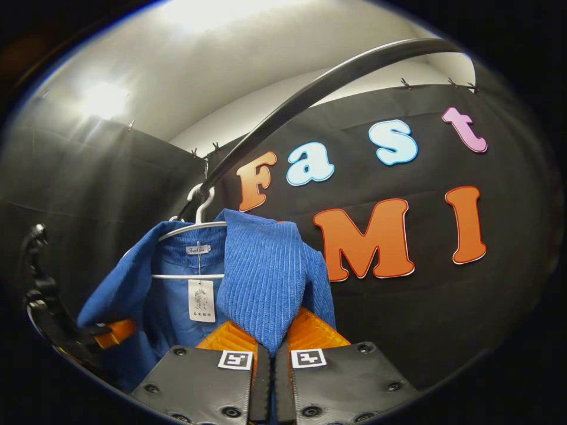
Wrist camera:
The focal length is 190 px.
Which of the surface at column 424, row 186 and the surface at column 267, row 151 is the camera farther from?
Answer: the surface at column 267, row 151
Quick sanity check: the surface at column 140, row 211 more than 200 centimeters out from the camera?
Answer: no
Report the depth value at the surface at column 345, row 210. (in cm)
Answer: about 76.3 centimeters
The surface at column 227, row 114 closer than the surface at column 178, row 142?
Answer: yes
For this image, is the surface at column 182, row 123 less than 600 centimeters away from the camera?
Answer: yes
